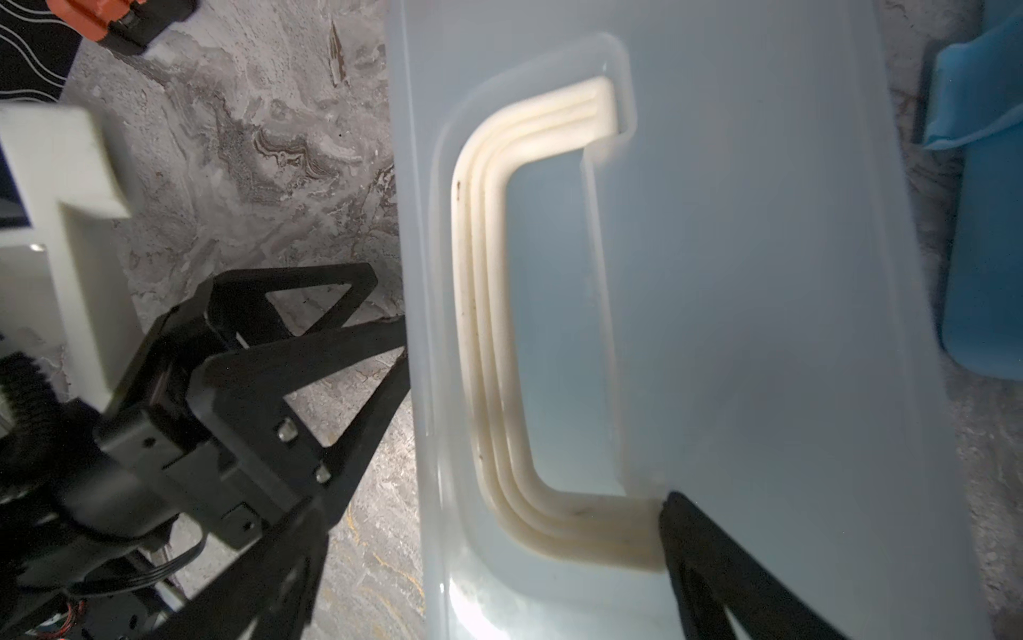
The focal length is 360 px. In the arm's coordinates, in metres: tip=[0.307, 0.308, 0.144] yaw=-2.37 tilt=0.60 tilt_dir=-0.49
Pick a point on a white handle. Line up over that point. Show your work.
White handle: at (487, 333)
Spot straight below the gripper: (543, 425)
Error right in the image ≈ -0.006 m
Error up in the image ≈ 0.047 m
Image right, in the arm's axes = (cos(yaw), sin(yaw)) = (cos(-2.37), sin(-2.37)) = (-0.717, -0.697)
Image up, in the arm's axes = (-sin(yaw), cos(yaw)) = (0.697, -0.717)
Move = error right × image right + error up × image up = -0.006 × (-0.717, -0.697) + 0.047 × (0.697, -0.717) = (0.037, -0.030) m
Goal = tip + move = (0.307, 0.308) + (0.037, -0.030) = (0.344, 0.278) m
Distance to move = √(0.037² + (-0.030)²) = 0.048 m
Lined up already (within 0.02 m)? 0.048 ≥ 0.02, so no
